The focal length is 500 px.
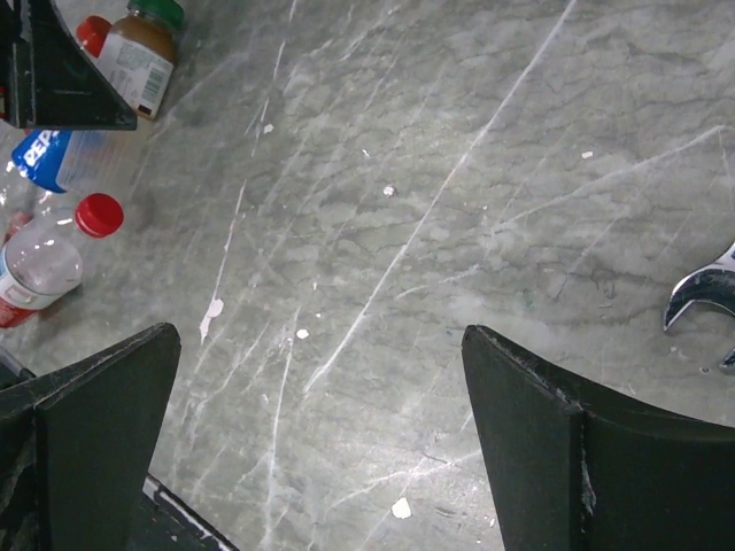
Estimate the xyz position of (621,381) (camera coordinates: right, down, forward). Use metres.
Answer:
(0.098, 0.041, 0.198)

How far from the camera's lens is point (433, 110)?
0.263m

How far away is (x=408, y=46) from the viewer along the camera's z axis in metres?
0.279

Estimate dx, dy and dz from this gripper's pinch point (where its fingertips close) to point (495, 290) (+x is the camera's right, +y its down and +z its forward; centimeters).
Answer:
(7.2, -1.1, 8.2)

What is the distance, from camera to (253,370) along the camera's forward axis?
0.305 metres

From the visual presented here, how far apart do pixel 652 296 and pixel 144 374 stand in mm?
183

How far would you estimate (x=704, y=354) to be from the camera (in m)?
0.185

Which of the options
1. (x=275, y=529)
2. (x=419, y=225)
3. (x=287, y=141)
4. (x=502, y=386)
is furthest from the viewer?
(x=287, y=141)

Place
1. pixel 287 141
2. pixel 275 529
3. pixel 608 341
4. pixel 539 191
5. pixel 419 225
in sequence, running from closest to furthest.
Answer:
1. pixel 608 341
2. pixel 539 191
3. pixel 419 225
4. pixel 275 529
5. pixel 287 141

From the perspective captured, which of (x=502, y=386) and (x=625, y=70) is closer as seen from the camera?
(x=502, y=386)

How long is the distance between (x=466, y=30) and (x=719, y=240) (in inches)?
6.12

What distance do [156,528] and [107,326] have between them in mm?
166

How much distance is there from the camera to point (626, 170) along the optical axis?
0.209 meters

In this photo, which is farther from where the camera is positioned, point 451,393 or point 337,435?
point 337,435

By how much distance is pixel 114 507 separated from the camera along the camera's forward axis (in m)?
0.105

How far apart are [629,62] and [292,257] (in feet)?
0.643

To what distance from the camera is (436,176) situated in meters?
0.256

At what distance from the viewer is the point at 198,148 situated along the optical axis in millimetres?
371

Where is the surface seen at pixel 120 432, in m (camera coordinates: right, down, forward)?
(-0.055, 0.035, 0.108)

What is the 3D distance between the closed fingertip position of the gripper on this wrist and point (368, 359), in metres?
0.117

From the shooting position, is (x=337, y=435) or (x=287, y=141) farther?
(x=287, y=141)

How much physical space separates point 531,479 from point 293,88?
29.0 cm

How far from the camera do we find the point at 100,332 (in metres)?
0.408

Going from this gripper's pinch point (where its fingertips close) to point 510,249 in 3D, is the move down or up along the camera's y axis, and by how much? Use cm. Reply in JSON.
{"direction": "up", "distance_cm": 3.0}

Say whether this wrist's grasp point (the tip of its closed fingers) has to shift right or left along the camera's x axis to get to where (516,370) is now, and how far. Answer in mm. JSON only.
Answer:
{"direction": "right", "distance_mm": 45}

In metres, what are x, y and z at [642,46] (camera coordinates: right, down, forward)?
(0.115, -0.096, 0.213)

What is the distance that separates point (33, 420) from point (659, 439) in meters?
0.092
